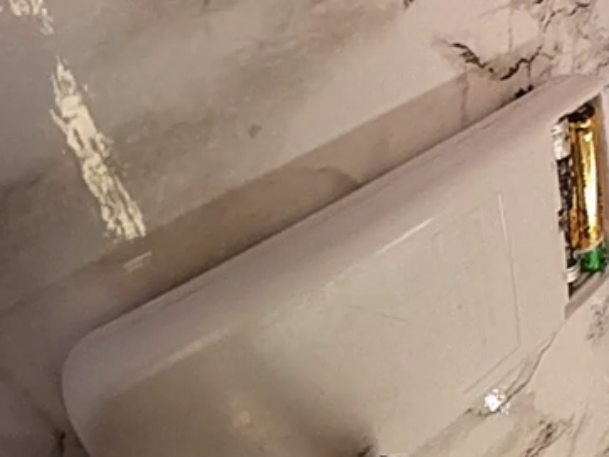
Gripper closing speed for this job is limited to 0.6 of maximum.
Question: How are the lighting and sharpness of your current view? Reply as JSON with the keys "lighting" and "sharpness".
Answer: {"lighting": "dim and warm, with shadows", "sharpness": "somewhat soft and grainy"}

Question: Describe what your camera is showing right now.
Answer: A pale, rounded plastic device, likely a remote control, lies back-up on a marbled surface with its battery compartment open and batteries showing.

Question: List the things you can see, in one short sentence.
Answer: I can see a pale remote-like device, batteries in its open compartment, and a marbled surface.

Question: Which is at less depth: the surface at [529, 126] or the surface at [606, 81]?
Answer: the surface at [529, 126]

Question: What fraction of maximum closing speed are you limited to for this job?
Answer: My gripper closing speed is limited to 0.6 of maximum.

